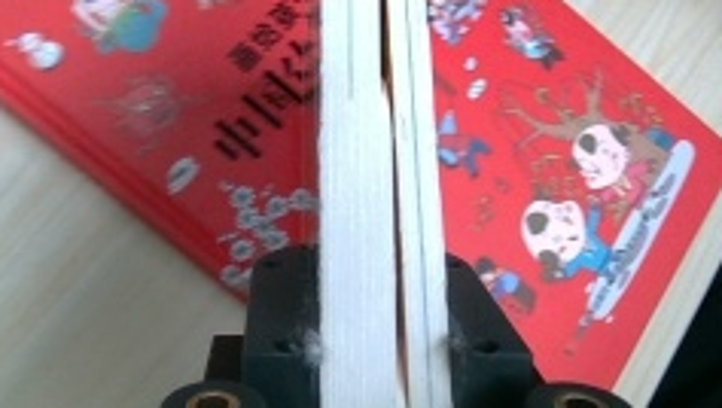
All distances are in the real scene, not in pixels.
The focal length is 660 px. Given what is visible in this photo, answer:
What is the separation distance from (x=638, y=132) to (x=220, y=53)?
16.4 cm

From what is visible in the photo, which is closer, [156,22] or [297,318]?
[297,318]

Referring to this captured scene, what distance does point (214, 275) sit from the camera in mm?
206

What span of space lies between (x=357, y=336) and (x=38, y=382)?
14.9 cm

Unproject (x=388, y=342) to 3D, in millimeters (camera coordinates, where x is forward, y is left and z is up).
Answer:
(79, -3, -17)

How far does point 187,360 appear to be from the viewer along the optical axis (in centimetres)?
20.3

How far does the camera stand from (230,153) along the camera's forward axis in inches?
8.49

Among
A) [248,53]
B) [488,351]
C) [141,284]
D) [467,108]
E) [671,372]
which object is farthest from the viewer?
[671,372]

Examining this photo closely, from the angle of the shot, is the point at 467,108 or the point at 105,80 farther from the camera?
the point at 467,108

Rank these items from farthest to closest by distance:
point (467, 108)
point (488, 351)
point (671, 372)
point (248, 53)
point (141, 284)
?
point (671, 372) > point (467, 108) > point (248, 53) > point (141, 284) > point (488, 351)

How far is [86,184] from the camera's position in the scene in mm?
208

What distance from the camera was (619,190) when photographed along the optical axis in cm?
26.2

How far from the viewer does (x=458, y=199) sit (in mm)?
237

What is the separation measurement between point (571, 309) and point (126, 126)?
165 millimetres

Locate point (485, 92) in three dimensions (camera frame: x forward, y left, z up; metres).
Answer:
(0.254, -0.046, 0.041)

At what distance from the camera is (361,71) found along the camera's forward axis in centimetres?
9.5

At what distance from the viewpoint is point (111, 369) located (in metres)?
0.19

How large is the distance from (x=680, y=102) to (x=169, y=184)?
218 millimetres

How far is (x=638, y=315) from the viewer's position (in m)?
0.25

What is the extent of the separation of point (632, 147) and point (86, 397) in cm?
21.9

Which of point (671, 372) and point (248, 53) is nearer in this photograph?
point (248, 53)

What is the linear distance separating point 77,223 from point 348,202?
0.479 feet

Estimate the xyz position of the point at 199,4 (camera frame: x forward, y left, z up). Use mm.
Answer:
(227, 55, 68)
